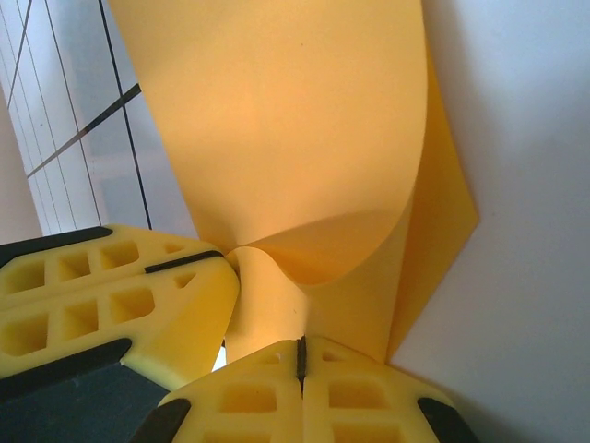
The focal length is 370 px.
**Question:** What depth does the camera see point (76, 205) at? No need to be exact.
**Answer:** 0.30 meters.

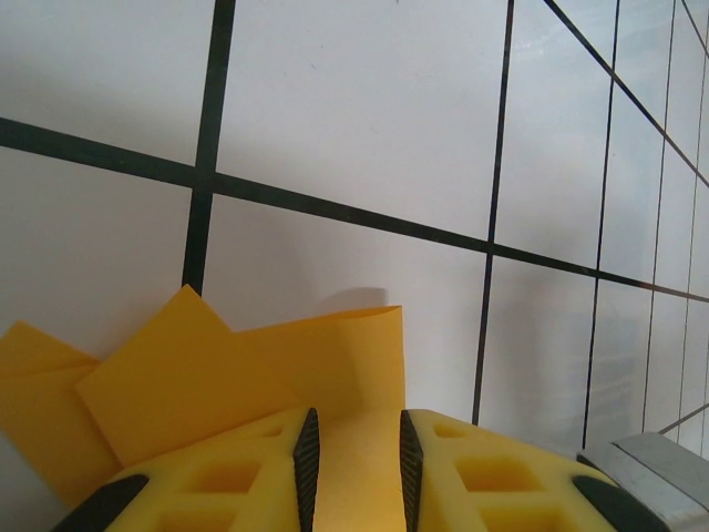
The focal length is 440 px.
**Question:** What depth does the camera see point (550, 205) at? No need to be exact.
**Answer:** 0.18 meters.

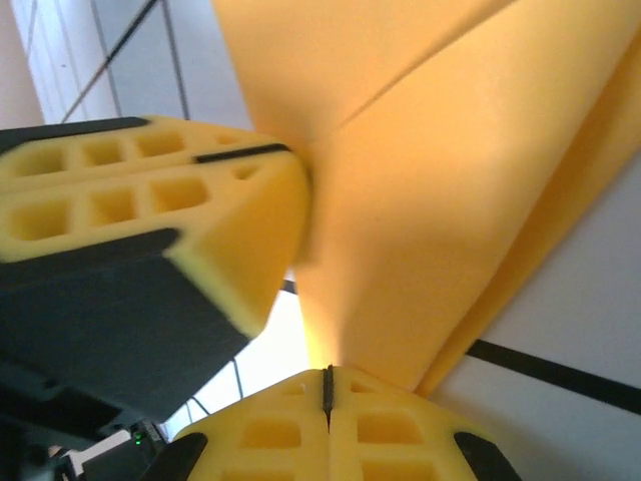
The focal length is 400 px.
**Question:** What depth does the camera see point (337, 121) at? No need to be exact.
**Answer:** 0.08 meters.

